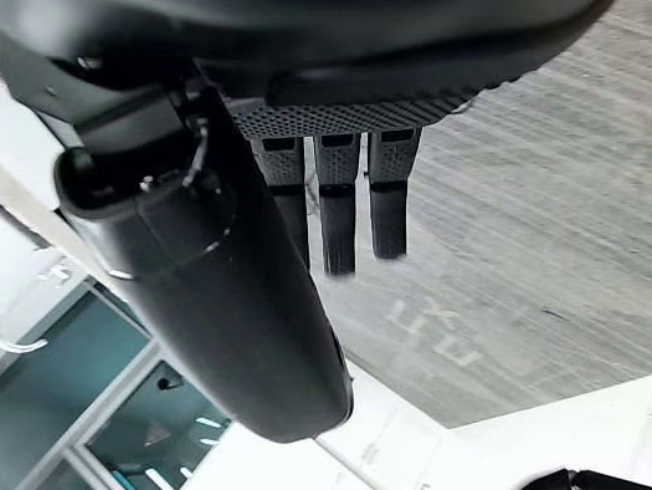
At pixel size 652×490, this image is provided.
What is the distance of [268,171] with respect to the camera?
12.7 centimetres

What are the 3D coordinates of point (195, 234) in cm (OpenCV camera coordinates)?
(-2.1, -0.2, 6.0)

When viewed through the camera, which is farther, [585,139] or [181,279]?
[585,139]

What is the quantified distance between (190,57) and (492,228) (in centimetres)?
125.8

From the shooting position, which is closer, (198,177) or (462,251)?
(198,177)

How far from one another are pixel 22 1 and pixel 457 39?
5.5cm

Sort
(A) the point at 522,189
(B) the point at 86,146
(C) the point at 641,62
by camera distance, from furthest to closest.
(A) the point at 522,189
(C) the point at 641,62
(B) the point at 86,146

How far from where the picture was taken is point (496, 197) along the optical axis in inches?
43.22

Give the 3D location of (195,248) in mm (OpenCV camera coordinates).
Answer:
(-21, 0, 61)

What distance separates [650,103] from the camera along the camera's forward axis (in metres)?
0.728

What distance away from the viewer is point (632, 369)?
1.248 metres

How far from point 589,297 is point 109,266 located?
1361 mm

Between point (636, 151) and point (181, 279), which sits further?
point (636, 151)

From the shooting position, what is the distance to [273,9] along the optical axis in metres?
0.046

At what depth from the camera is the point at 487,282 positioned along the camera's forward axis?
1.394 m

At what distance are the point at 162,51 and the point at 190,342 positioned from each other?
0.161ft

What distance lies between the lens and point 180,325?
2.67 inches

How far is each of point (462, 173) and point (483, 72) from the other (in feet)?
3.706

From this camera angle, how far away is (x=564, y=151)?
885mm

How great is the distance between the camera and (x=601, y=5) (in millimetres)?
59

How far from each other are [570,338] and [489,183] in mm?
676

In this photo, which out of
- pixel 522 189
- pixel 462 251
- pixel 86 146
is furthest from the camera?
pixel 462 251

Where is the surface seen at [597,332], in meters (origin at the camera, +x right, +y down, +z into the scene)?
(0.852, 0.277, 1.233)
